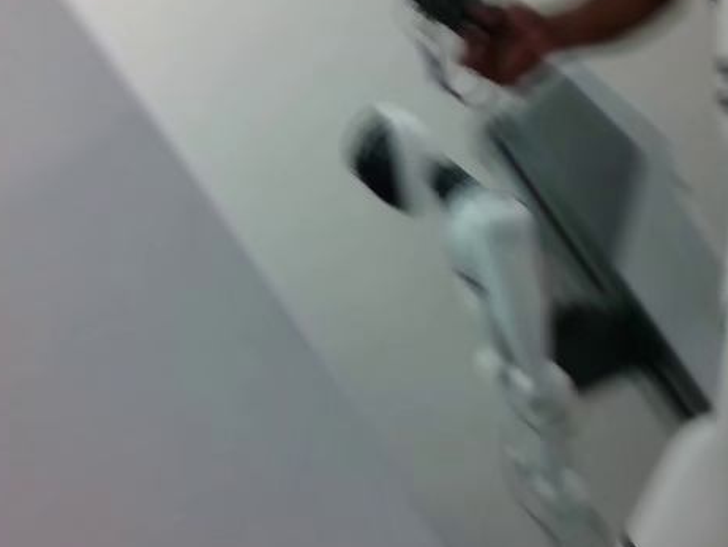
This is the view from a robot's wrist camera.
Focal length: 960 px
Where along the depth axis is the surface at [253, 283], counting from the camera? Reply in plain English.
Approximately 0.76 metres.
Report the depth value at the surface at [651, 271]. Reply in plain English.
The surface at [651, 271] sits about 1.64 metres away.
Where along the depth axis is the surface at [311, 24], counting from the camera? Reply in plain English.
2.15 metres, roughly.
i need the depth for the surface at [321, 345]
Reply in plain English.
2.10 metres.
